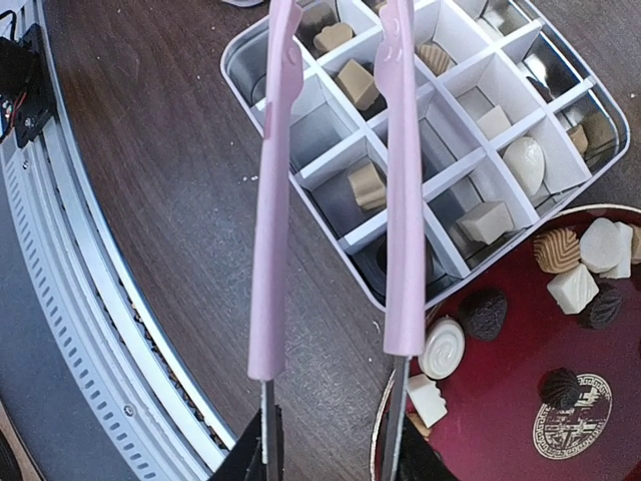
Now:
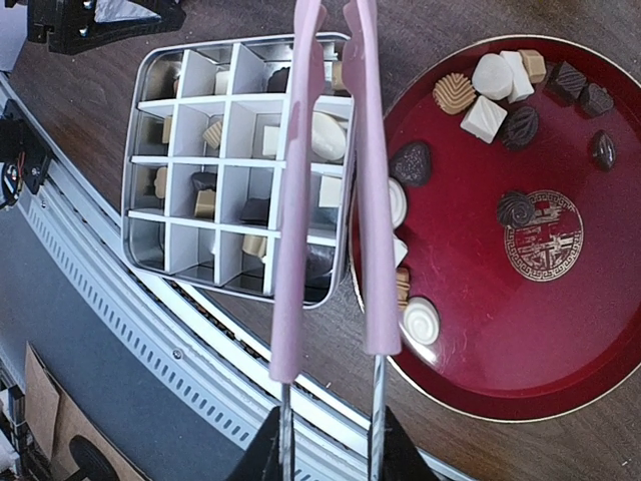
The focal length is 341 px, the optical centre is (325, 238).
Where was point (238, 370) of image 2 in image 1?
[195, 451]
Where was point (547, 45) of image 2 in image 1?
out of view
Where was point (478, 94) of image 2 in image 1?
[580, 260]
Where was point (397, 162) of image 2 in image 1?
[475, 313]
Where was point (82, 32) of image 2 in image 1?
out of view
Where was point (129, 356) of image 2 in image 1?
[72, 382]
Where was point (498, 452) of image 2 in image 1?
out of view
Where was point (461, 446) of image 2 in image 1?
out of view
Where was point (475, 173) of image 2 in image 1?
[539, 343]
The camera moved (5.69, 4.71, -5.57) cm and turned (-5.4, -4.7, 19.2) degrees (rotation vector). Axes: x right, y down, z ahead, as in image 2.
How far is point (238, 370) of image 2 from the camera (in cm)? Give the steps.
Match in image 1: (195, 451)
Lens distortion: too large to triangulate
Estimated depth ≈ 30.6 cm
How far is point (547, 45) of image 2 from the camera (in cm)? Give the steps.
Match in image 1: out of view, so can't triangulate
Estimated depth ≈ 18.7 cm
